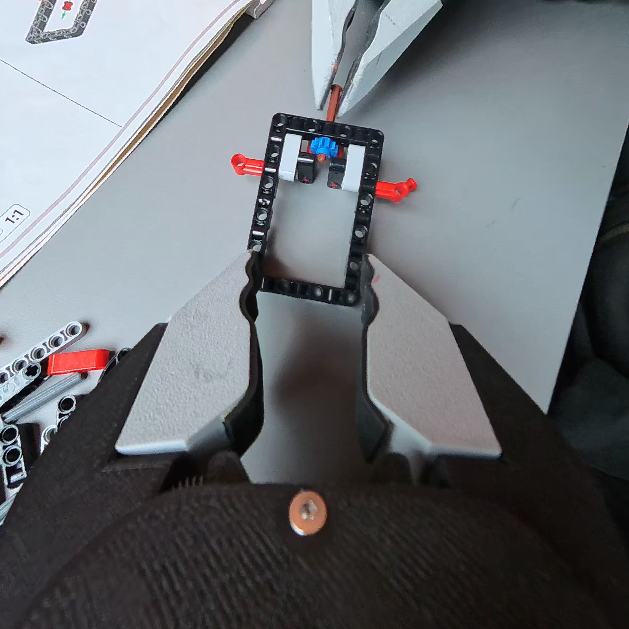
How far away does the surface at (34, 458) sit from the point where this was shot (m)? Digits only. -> 0.136
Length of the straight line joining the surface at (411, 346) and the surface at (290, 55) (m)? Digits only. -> 0.211
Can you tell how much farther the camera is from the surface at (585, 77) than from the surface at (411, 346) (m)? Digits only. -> 0.120
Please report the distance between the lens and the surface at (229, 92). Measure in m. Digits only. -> 0.185
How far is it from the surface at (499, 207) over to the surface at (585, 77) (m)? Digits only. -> 0.129
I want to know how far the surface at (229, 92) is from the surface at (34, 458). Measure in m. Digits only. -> 0.208
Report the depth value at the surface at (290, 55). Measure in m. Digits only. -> 0.196
